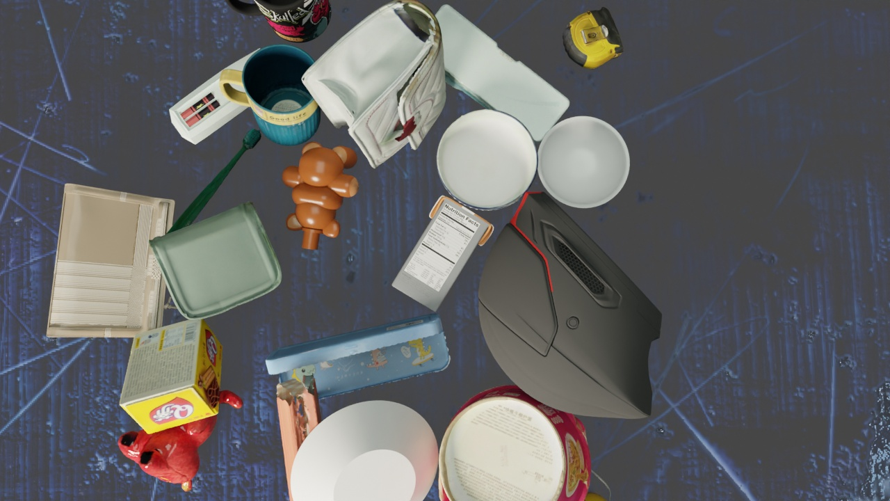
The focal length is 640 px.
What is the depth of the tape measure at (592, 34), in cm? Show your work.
Opposite edges: (565, 51), (616, 27)
Real size parallel to the image plane ≈ 7.0 cm
Size in pixels = √((616 - 565)² + (51 - 27)²) = 56 px
Depth = focal length · real size / size in pixels = 640 · 7.0 / 56 = 80.0 cm
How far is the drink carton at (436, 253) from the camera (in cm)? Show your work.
Opposite edges: (469, 209), (414, 300)
Real size parallel to the image plane ≈ 12.8 cm
Size in pixels = √((469 - 414)² + (300 - 209)²) = 106 px
Depth = focal length · real size / size in pixels = 640 · 12.8 / 106 = 77.3 cm
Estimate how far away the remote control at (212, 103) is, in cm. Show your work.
Opposite edges: (169, 114), (255, 51)
Real size parallel to the image plane ≈ 13.2 cm
Size in pixels = √((255 - 169)² + (114 - 51)²) = 107 px
Depth = focal length · real size / size in pixels = 640 · 13.2 / 107 = 79.0 cm
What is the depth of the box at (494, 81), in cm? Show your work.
Opposite edges: (435, 15), (563, 114)
Real size parallel to the image plane ≈ 19.8 cm
Size in pixels = √((563 - 435)² + (114 - 15)²) = 162 px
Depth = focal length · real size / size in pixels = 640 · 19.8 / 162 = 78.2 cm
